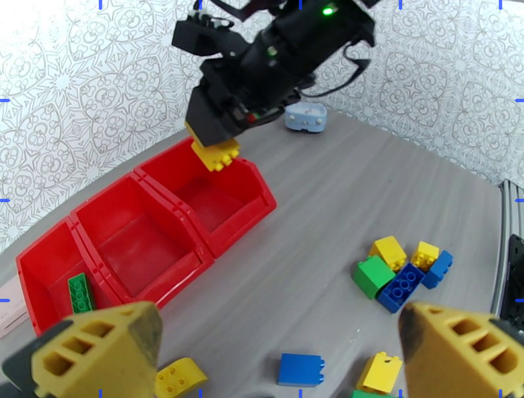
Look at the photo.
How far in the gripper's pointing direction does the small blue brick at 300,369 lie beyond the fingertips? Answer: About 5.7 cm.
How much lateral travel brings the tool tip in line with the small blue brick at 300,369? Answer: 2.3 cm to the right.
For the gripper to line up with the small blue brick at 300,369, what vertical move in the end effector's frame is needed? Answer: 16.6 cm down.
